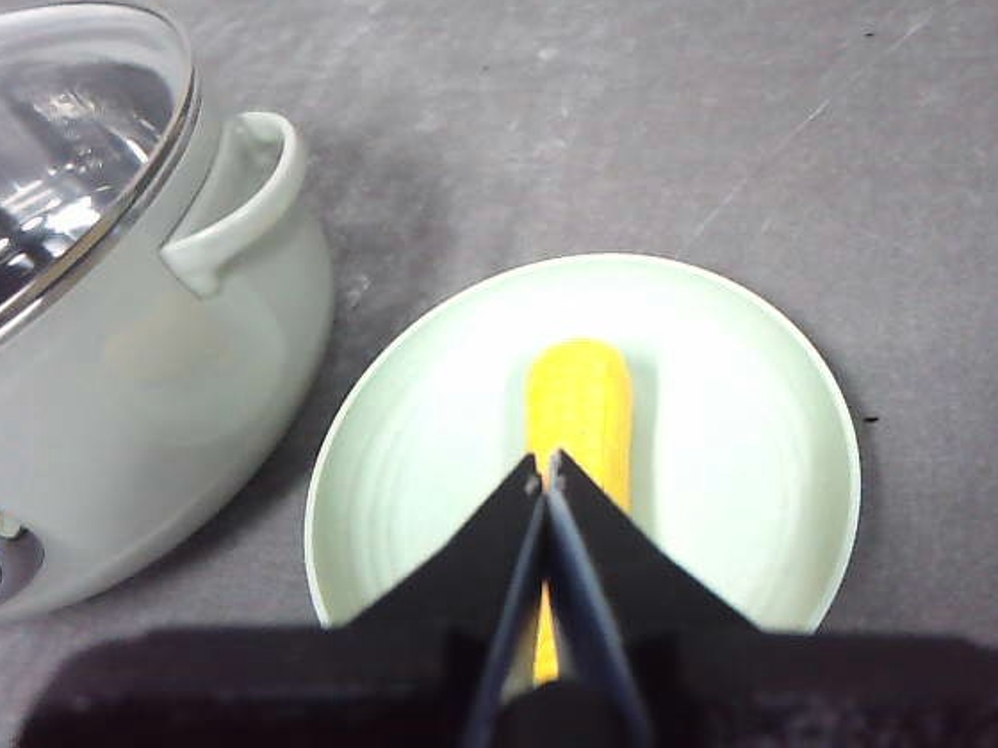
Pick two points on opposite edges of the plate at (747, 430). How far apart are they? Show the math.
True size ≈ 19.9 cm
Edge pixels: (326, 436), (857, 444)
Size in pixels = √((857 - 326)² + (444 - 436)²) = 531 px
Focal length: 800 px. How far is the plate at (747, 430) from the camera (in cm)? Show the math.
Distance from the camera = focal length · true size / size in pixels = 800 · 19.9 / 531 = 30.0 cm
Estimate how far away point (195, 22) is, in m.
0.64
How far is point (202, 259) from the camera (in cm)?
26.8
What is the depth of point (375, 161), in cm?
47.4
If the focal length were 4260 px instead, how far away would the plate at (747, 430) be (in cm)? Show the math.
Distance from the camera = focal length · true size / size in pixels = 4260 · 19.9 / 531 = 159.6 cm
